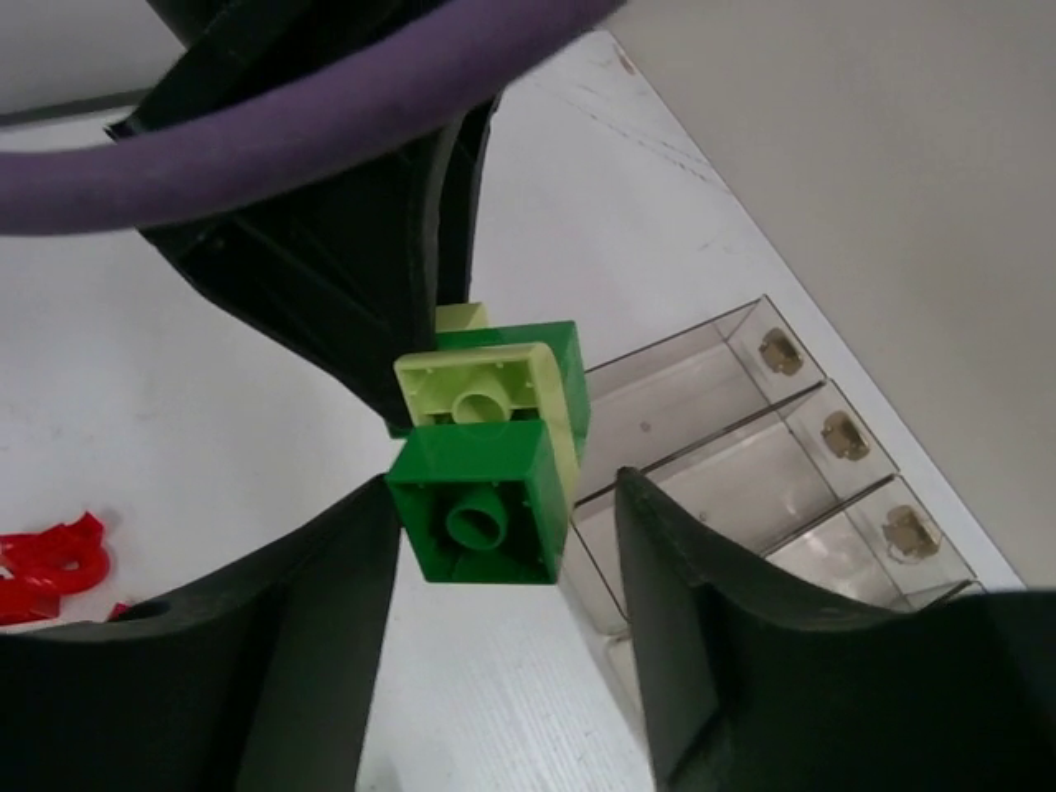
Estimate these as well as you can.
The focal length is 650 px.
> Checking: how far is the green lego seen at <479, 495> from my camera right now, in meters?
Around 0.131 m.
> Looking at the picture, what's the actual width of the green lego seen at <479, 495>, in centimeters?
Somewhere near 3.6 cm.
